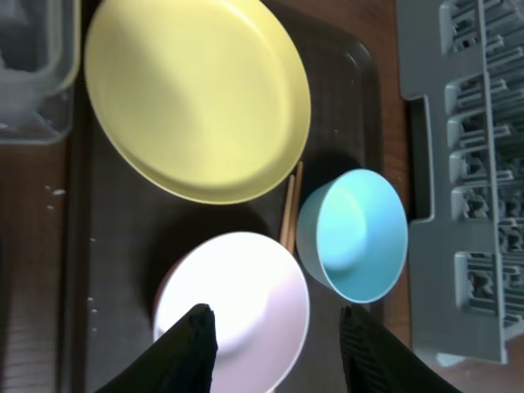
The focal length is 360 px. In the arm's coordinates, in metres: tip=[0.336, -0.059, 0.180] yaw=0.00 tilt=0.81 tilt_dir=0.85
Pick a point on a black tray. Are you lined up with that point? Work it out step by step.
Black tray: at (147, 227)
Spot straight below the gripper: (122, 269)
Offset right in the picture ~ 0.016 m
Offset up in the picture ~ 0.030 m
Picture right, in the arm's axes = (cos(yaw), sin(yaw)) = (cos(0.00), sin(0.00)) = (1.000, 0.000)
Picture up, in the arm's axes = (-sin(yaw), cos(yaw)) = (0.000, 1.000)
Move = offset right * picture right + offset up * picture up = 0.016 * (1.000, 0.000) + 0.030 * (0.000, 1.000) = (0.016, 0.030) m
Goal = tip + move = (0.336, -0.059) + (0.016, 0.030) = (0.352, -0.029) m
Distance to move = sqrt(0.016**2 + 0.030**2) = 0.034 m
Lined up (within 0.02 m)? 0.034 >= 0.02, so no
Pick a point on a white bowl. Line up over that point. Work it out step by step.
White bowl: at (237, 274)
Spot straight below the gripper: (122, 269)
Offset right in the picture ~ 0.088 m
Offset up in the picture ~ -0.006 m
Picture right, in the arm's axes = (cos(yaw), sin(yaw)) = (cos(0.00), sin(0.00)) = (1.000, 0.000)
Picture up, in the arm's axes = (-sin(yaw), cos(yaw)) = (0.000, 1.000)
Move = offset right * picture right + offset up * picture up = 0.088 * (1.000, 0.000) + (-0.006) * (0.000, 1.000) = (0.088, -0.006) m
Goal = tip + move = (0.336, -0.059) + (0.088, -0.006) = (0.424, -0.065) m
Distance to move = sqrt(0.088**2 + (-0.006)**2) = 0.088 m
Already lined up (within 0.02 m)? 0.088 >= 0.02, so no
